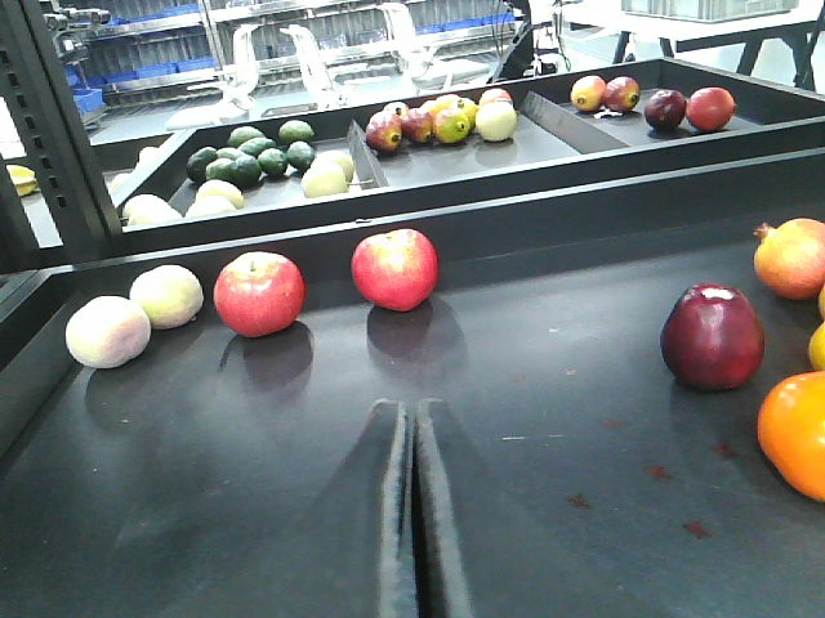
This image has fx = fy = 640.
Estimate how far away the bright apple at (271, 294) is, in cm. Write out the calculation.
Physical size ≈ 9.8 cm
Endpoints: (214, 294), (304, 294)
Size in pixels = 304 - 214 = 90 px
Depth = focal length × physical size / size in pixels = 640 × 9.8 / 90 = 69.7 cm
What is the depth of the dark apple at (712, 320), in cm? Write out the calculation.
Physical size ≈ 8.6 cm
Endpoints: (712, 283), (712, 389)
Size in pixels = 389 - 283 = 106 px
Depth = focal length × physical size / size in pixels = 640 × 8.6 / 106 = 51.9 cm
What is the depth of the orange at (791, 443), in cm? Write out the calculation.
Physical size ≈ 7.3 cm
Endpoints: (791, 376), (791, 486)
Size in pixels = 486 - 376 = 110 px
Depth = focal length × physical size / size in pixels = 640 × 7.3 / 110 = 42.5 cm
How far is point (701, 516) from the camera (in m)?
0.425
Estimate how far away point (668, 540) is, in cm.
41.3
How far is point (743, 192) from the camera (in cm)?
83.9
